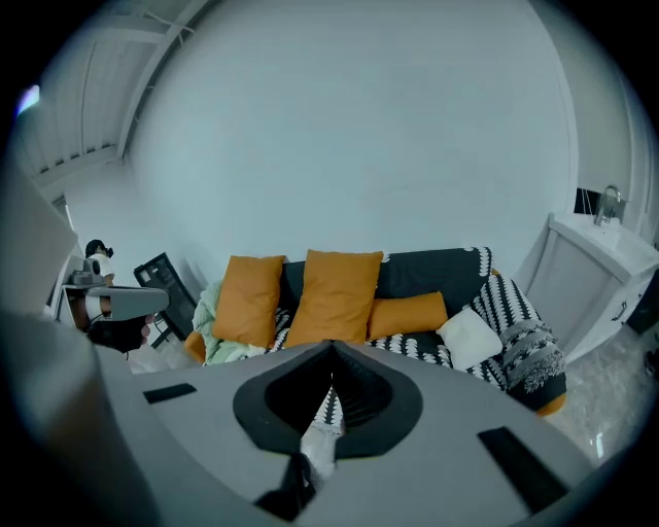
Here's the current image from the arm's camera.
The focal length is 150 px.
Does this frame include the pillows? (Y/N)
Y
Let me know the depth of pixel [457, 343]. Answer in cm.
45cm
